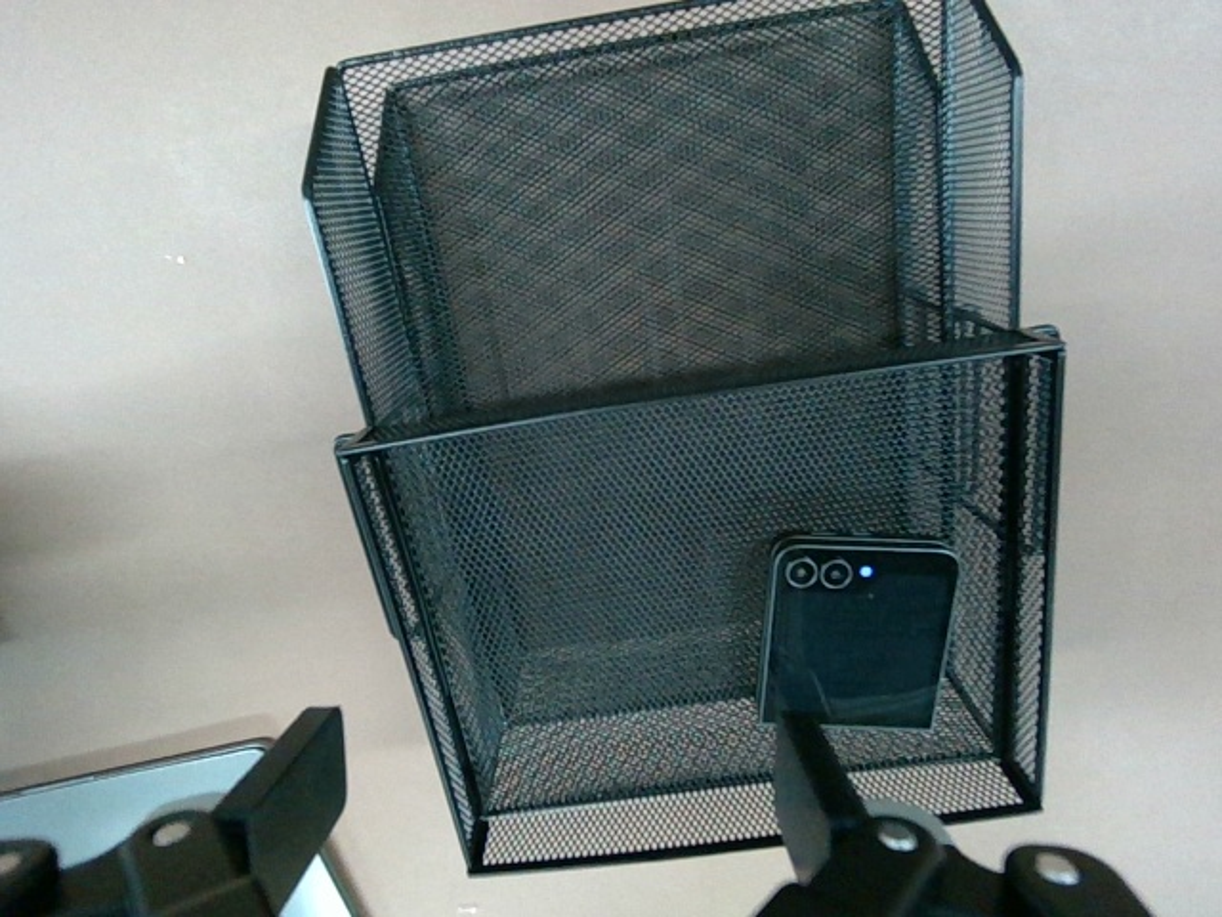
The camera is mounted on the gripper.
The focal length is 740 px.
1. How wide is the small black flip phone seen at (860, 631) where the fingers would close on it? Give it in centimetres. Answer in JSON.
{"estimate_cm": 7.2}
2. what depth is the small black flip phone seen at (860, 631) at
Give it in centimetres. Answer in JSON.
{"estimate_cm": 29.0}
